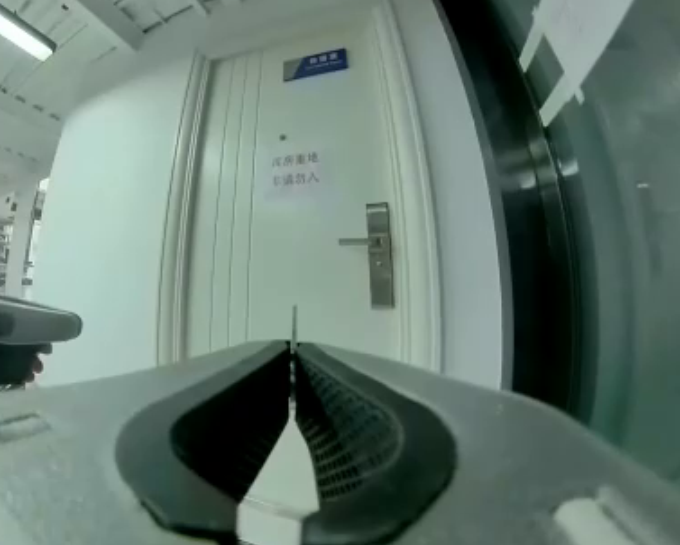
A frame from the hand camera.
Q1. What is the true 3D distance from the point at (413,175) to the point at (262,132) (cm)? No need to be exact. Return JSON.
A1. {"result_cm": 64}

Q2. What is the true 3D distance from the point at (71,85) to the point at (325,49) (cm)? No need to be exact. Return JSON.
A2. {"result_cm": 257}

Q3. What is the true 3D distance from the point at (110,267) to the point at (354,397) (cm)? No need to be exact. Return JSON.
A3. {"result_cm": 151}

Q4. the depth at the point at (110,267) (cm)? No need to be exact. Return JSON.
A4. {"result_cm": 108}

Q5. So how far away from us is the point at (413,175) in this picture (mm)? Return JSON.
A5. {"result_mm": 822}

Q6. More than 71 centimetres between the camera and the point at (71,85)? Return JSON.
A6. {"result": true}

